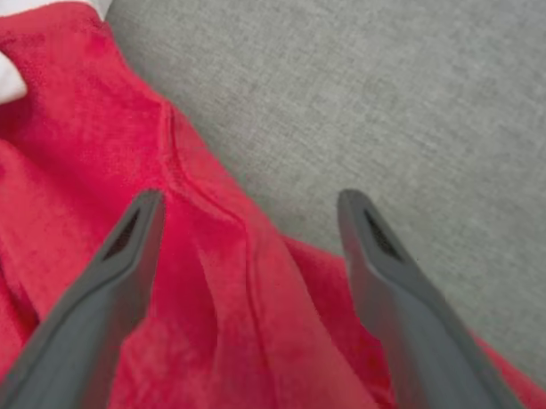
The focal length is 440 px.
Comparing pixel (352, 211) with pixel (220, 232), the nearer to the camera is pixel (352, 211).
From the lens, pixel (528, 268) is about 13.8 centimeters away.
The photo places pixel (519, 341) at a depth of 13.6 centimeters.
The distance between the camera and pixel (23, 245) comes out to 12.2 centimeters.
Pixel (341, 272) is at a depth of 13.6 centimeters.
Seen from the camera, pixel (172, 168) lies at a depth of 12.8 centimeters.
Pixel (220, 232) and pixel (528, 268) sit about 9.4 centimeters from each other.
